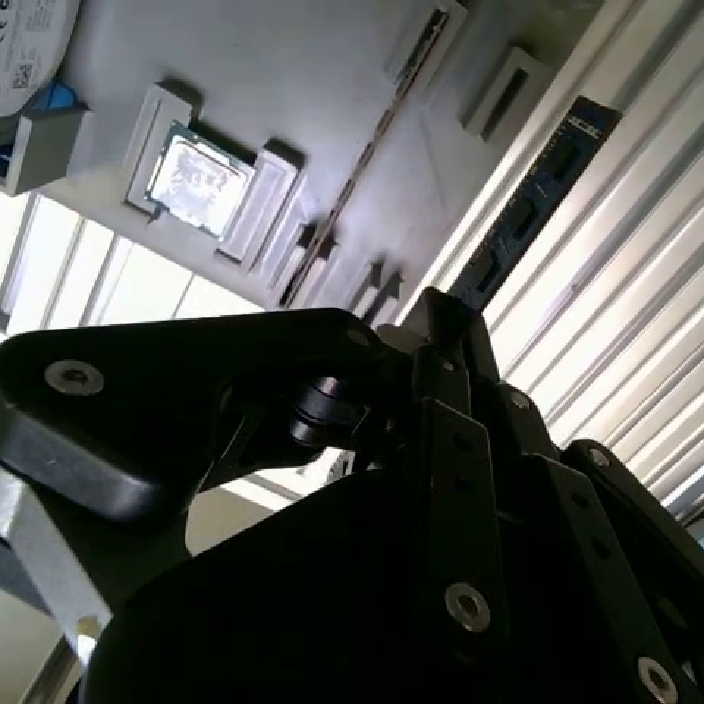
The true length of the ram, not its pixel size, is 6 cm.
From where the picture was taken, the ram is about 14 cm away.
